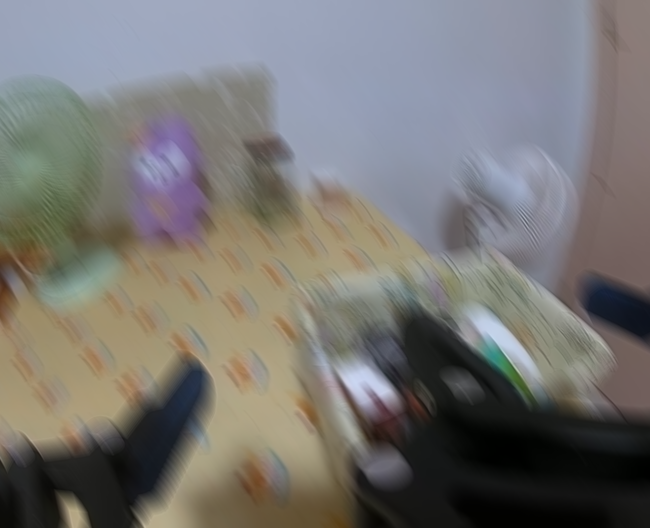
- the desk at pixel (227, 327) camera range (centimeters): 37
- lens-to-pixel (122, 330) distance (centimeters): 37
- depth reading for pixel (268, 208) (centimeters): 60
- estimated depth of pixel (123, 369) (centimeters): 32
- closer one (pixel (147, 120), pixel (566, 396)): pixel (566, 396)
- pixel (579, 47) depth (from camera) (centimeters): 75
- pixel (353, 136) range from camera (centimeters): 71
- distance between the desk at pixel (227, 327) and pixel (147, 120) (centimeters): 45
